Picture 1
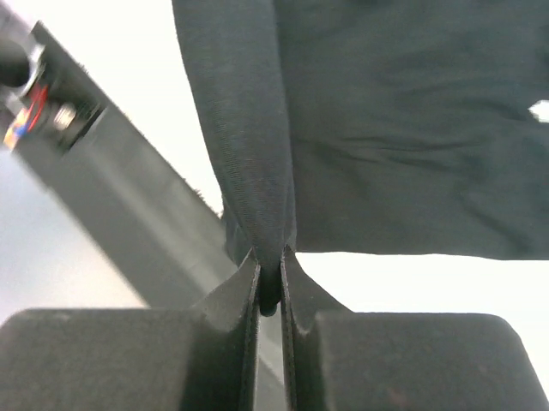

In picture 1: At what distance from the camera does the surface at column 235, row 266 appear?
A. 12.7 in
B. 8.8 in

A.

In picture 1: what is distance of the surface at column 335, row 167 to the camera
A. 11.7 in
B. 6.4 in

A.

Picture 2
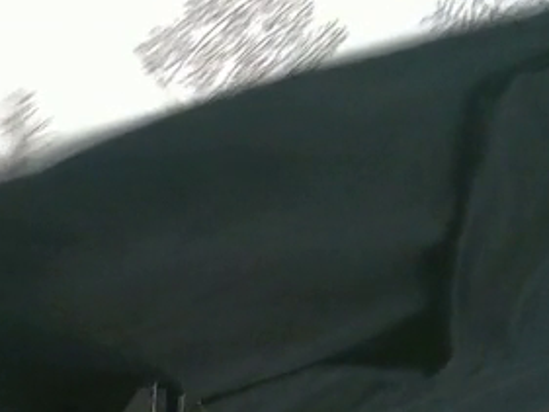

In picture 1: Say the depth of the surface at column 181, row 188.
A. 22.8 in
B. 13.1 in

B.

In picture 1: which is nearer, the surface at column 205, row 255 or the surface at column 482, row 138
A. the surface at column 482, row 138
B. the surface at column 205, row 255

A.

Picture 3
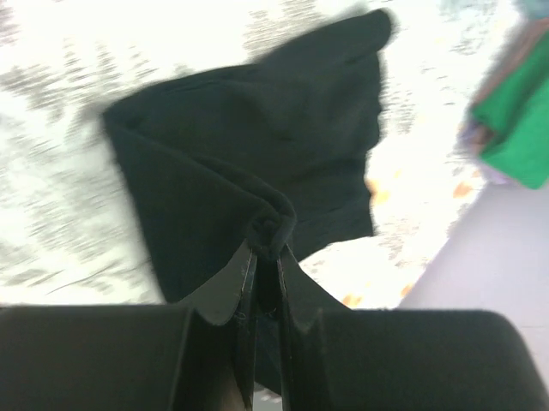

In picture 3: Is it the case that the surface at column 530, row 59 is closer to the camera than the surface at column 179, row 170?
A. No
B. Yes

A.

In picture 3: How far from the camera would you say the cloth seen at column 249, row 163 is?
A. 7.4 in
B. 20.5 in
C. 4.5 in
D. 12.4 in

D.

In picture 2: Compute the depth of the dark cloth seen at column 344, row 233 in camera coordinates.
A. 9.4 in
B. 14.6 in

A.

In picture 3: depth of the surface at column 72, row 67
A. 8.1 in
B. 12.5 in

A.

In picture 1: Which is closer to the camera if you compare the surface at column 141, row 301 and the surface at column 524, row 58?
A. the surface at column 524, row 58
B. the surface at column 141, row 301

A.

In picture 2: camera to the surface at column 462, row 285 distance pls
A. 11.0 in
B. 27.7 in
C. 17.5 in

A.

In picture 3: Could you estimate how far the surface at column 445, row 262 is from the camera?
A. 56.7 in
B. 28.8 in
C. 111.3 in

B.

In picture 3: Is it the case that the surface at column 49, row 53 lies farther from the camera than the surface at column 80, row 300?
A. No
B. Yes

A.

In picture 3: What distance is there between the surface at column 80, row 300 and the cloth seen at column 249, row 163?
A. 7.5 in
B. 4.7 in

A.

